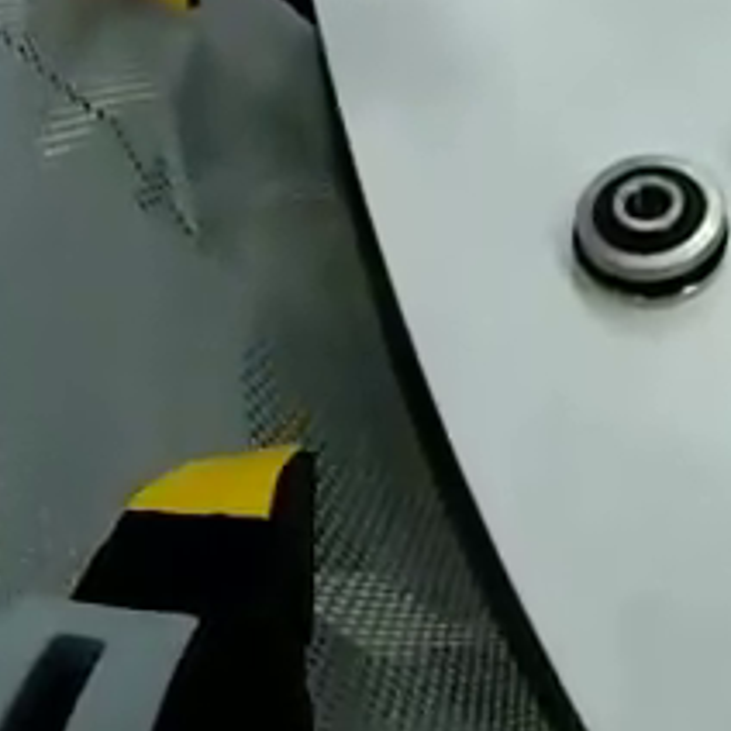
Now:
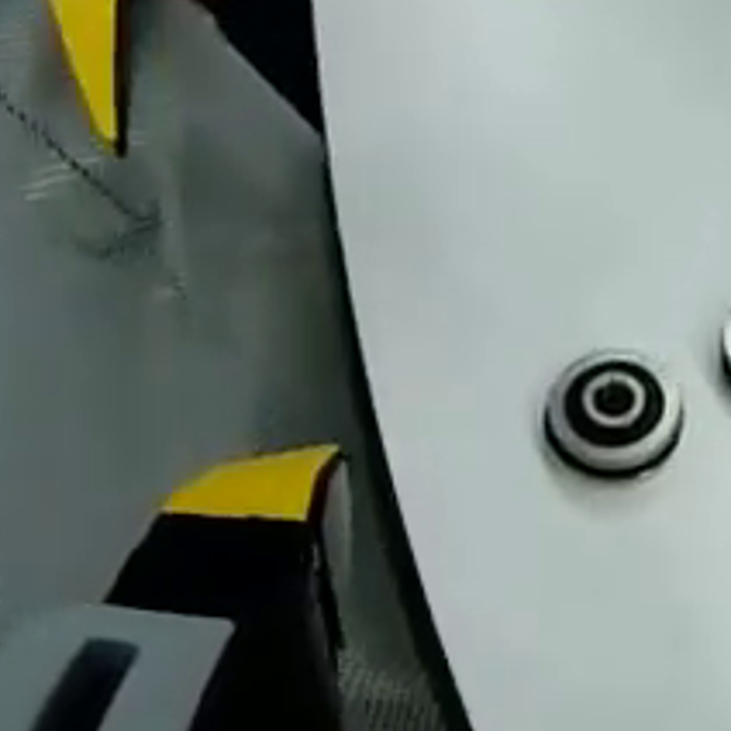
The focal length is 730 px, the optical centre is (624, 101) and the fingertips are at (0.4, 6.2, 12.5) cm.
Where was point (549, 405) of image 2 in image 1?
[577, 220]
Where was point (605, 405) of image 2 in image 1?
[639, 210]
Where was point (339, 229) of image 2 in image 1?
[337, 105]
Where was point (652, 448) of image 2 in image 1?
[693, 255]
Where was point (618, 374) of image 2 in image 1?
[651, 177]
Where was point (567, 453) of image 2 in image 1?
[600, 270]
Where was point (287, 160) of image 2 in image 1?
[281, 55]
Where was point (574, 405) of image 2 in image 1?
[604, 214]
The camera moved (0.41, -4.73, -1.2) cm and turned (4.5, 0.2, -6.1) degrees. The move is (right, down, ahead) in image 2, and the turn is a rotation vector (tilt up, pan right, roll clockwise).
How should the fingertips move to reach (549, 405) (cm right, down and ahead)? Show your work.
In image 1: (577, 220)
Lens distortion: too large to triangulate
Depth ≈ 21.5 cm
Right of the camera ≈ -2.3 cm
Down from the camera ≈ 9.5 cm
Offset = (right, down, depth) - fingertips = (-2.3, 9.5, 21.5) - (0.4, 6.2, 12.5) = (-2.7, 3.3, 9.0) cm
Would the fingertips close on that exact spot? no
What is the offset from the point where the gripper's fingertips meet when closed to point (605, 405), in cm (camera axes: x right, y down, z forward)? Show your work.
In image 1: (639, 210)
Lens distortion: too large to triangulate
Depth ≈ 21.1 cm
Right of the camera ≈ -0.6 cm
Down from the camera ≈ 9.3 cm
Offset = (right, down, depth) - fingertips = (-0.6, 9.3, 21.1) - (0.4, 6.2, 12.5) = (-1.0, 3.1, 8.6) cm
Would the fingertips close on that exact spot? no
